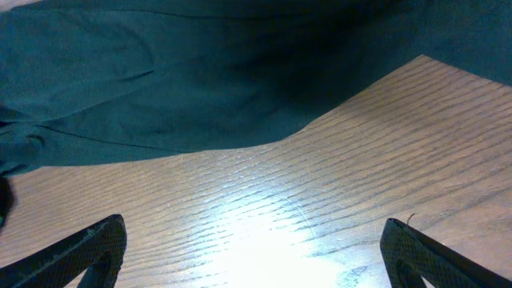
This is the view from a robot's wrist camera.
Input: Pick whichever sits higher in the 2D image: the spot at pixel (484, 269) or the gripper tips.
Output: The gripper tips.
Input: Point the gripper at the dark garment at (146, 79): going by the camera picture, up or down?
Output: Up.
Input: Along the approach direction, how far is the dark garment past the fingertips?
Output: About 143 millimeters.
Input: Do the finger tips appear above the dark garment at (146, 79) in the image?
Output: No.
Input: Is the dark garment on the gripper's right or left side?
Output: Left.
